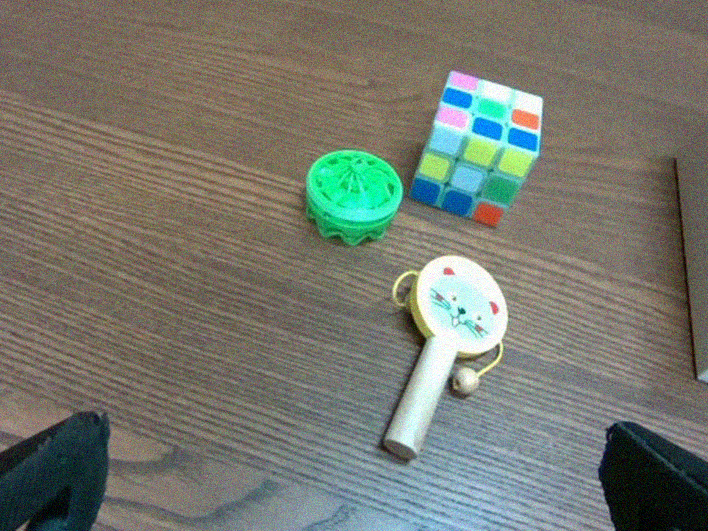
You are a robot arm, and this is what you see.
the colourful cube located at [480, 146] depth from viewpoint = 26.0 centimetres
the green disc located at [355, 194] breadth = 5.1 centimetres
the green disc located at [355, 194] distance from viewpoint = 26.5 centimetres
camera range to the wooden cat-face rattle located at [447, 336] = 23.0 centimetres
